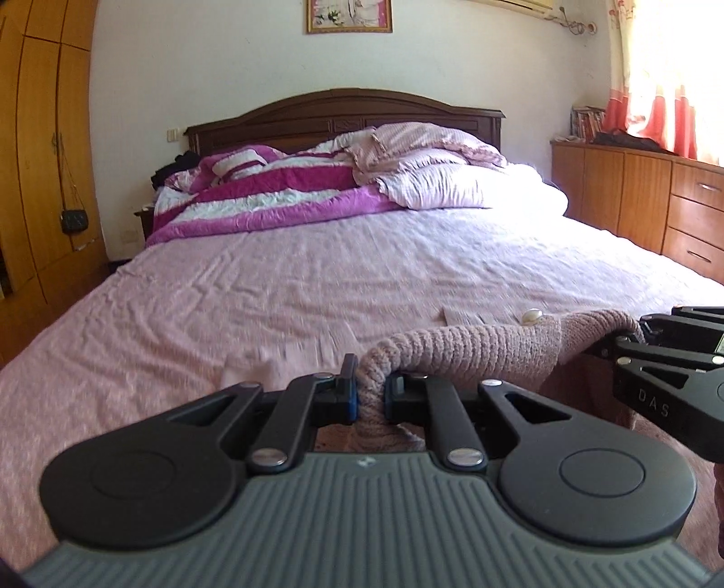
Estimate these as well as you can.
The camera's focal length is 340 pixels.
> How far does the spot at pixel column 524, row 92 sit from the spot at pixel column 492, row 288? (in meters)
approx 2.21 m
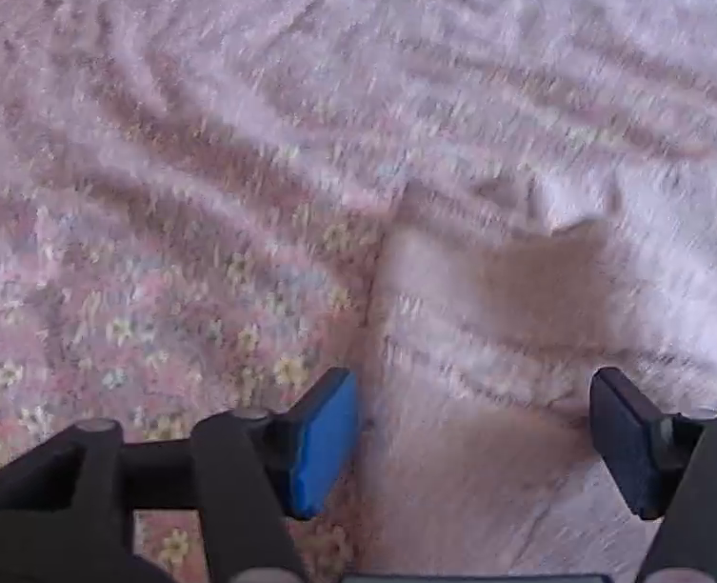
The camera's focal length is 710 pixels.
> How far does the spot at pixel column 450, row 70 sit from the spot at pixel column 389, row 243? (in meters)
approx 0.17 m
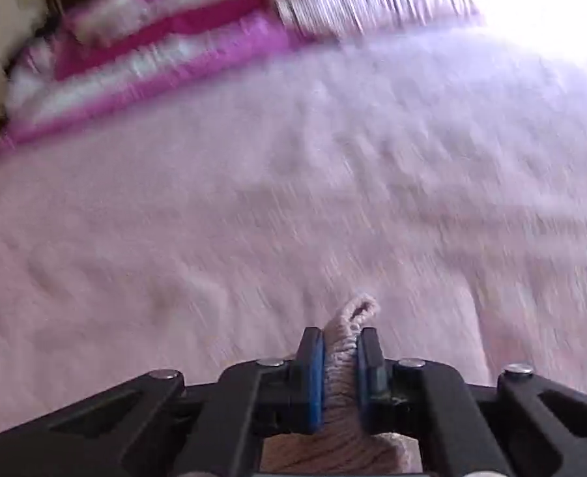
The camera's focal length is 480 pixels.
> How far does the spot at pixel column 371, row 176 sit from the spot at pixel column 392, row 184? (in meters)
approx 0.03 m
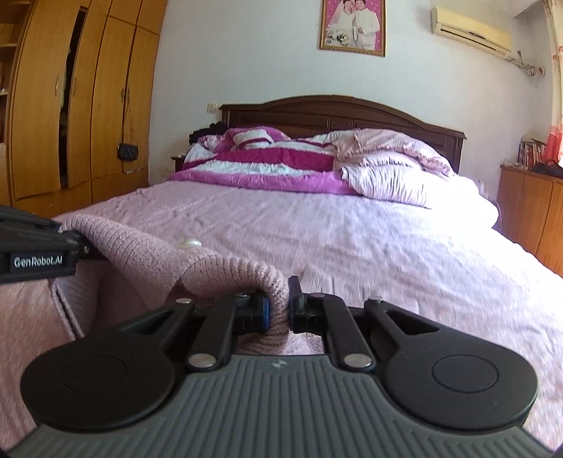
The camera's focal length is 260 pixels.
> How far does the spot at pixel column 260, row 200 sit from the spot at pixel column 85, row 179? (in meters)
approx 1.75 m
